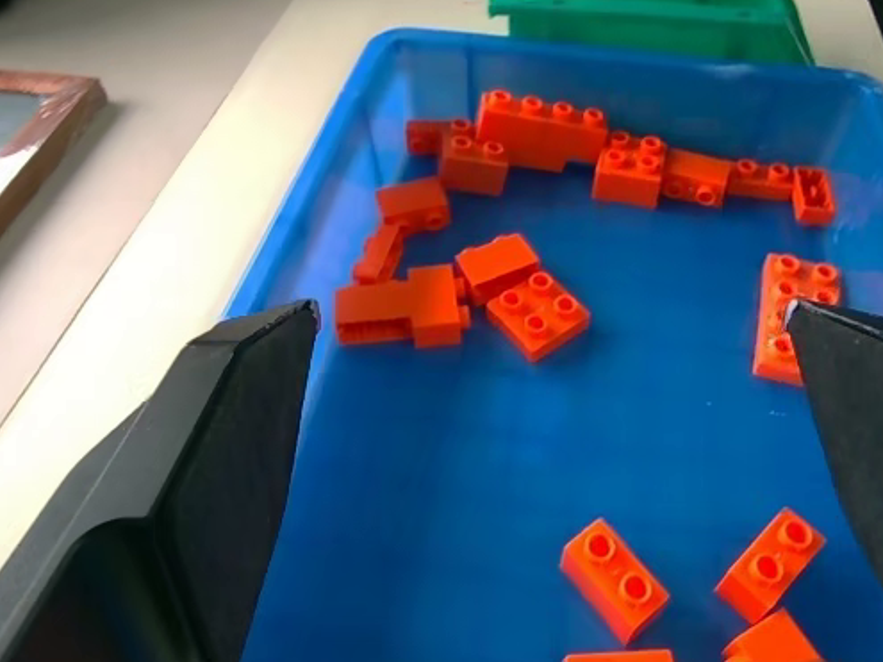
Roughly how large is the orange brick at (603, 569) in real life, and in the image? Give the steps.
Real size ≈ 3.0 cm
Edge pixels: (575, 537), (648, 622)
Size in the image = √((648 - 575)² + (622 - 537)²) = 112 px
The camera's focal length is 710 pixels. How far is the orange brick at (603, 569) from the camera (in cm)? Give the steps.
Distance = focal length × real size / size in the image = 710 × 3.0 / 112 = 19.0 cm
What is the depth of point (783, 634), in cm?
18.5
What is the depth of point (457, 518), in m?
0.221
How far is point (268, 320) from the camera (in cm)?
8.4
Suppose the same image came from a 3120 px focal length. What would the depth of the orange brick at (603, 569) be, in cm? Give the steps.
Distance = focal length × real size / size in the image = 3120 × 3.0 / 112 = 83.6 cm
